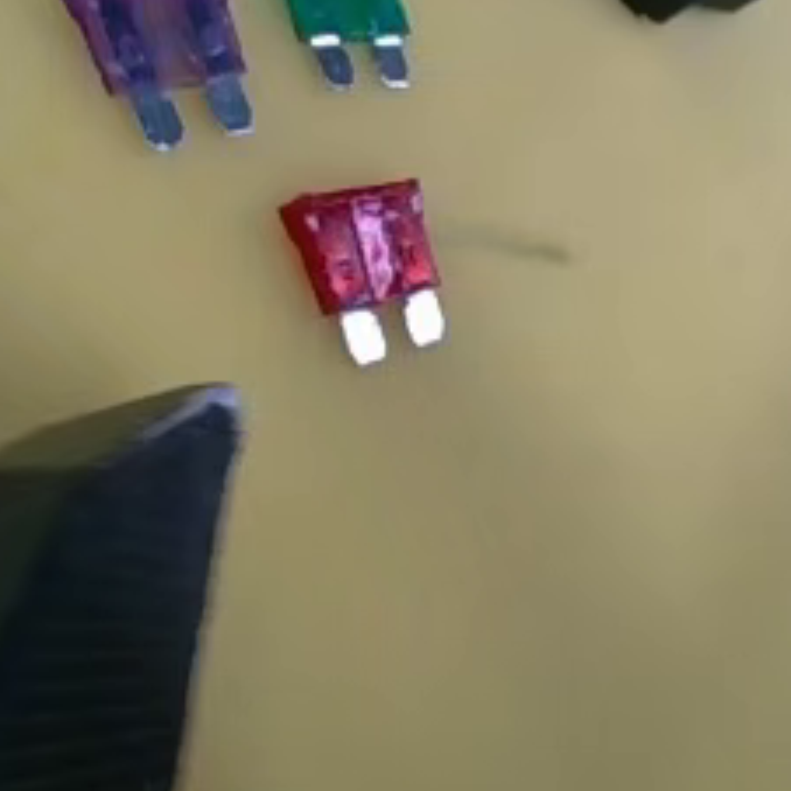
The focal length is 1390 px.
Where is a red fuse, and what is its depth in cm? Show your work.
Position in the image: (362, 239)
Edge pixels: (349, 190), (381, 359)
Apparent size = sqrt((381 - 349)^2 + (359 - 190)^2) = 172 px
Actual size: about 1.9 cm
Depth = focal length * actual size / apparent size = 1390 * 1.9 / 172 = 15.4 cm
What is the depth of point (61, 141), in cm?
13.8
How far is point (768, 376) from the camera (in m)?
0.210
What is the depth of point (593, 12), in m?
0.215
